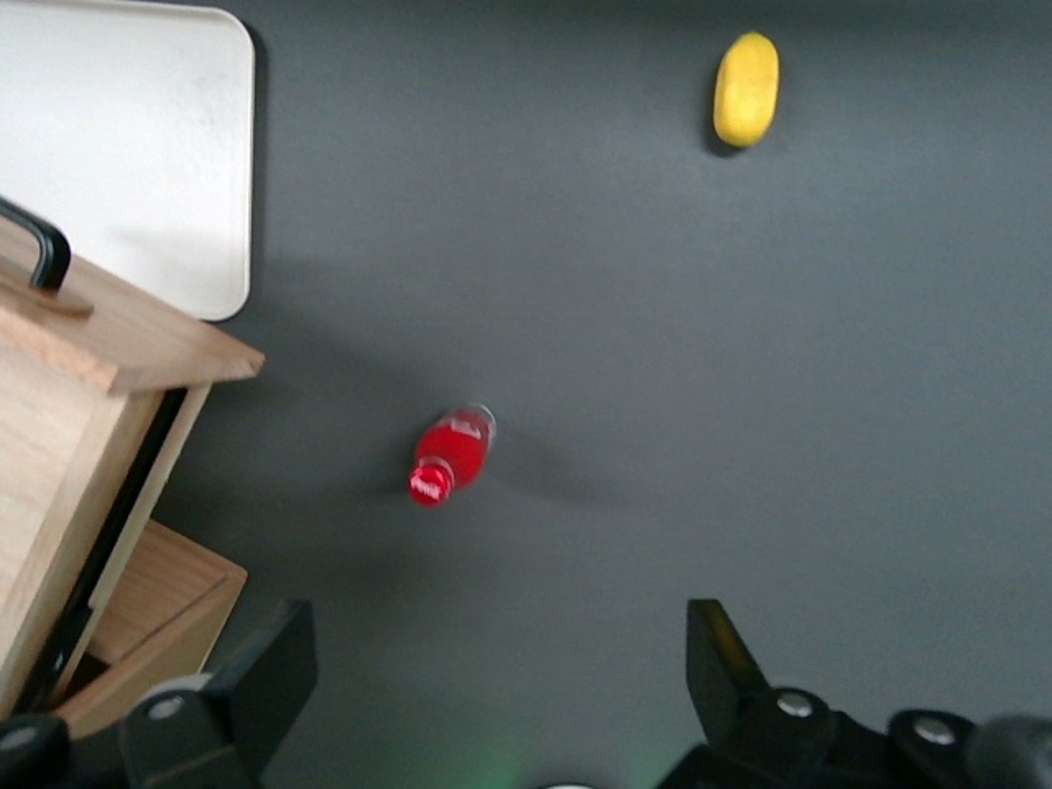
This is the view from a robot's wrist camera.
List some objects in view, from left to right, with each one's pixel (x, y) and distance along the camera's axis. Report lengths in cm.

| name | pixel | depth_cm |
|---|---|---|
| wooden box | [104, 383] | 28.5 |
| white tray | [127, 127] | 57.4 |
| red soda bottle | [451, 454] | 49.8 |
| yellow mango | [747, 84] | 51.2 |

